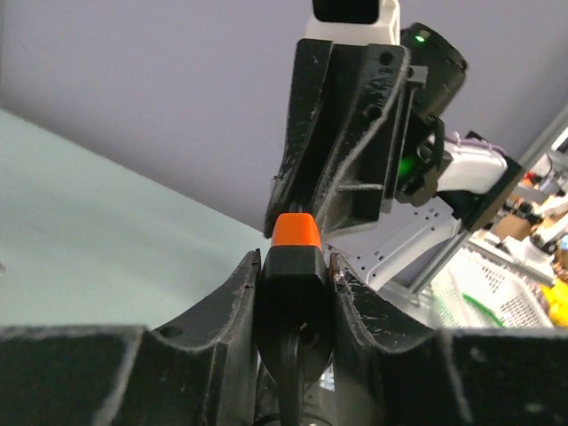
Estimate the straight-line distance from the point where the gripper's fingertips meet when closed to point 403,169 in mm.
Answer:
211

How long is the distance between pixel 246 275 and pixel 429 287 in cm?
90.5

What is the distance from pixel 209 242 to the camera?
0.73 metres

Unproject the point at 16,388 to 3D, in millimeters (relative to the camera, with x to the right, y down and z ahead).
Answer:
(-22, 15, 33)

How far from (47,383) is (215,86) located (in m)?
0.77

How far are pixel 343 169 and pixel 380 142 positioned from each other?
46 millimetres

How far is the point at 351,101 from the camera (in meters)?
0.20

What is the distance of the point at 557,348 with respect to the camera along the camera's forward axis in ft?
0.11

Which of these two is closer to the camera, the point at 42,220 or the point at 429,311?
the point at 42,220

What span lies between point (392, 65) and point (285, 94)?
21.88 inches

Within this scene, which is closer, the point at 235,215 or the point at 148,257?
the point at 148,257

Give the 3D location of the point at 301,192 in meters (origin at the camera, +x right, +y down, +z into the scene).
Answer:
(0.008, -0.010, 0.181)

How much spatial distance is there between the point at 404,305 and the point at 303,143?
72.6 cm

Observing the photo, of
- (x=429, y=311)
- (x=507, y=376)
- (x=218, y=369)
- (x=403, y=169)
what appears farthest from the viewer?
(x=429, y=311)

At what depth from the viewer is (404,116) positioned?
8.85 inches

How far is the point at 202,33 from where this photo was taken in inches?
27.77

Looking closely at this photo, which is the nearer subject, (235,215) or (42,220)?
(42,220)

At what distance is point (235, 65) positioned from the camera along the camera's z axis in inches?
28.45

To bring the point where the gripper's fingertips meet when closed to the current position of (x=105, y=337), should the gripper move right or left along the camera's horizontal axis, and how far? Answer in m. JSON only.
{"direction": "left", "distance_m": 0.023}

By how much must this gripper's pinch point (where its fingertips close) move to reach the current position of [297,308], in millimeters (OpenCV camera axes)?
(-2, 8, -41)

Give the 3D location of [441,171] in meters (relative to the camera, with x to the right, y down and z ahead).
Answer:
(0.161, -0.042, 0.381)

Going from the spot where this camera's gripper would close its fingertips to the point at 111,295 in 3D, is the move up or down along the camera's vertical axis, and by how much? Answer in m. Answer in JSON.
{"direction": "down", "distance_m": 0.098}

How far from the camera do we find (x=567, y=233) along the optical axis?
123.6 cm

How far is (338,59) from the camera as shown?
8.50 inches

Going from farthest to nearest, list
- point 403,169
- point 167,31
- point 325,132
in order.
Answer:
point 167,31
point 403,169
point 325,132

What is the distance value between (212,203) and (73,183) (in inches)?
10.92

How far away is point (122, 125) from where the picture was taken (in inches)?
32.23
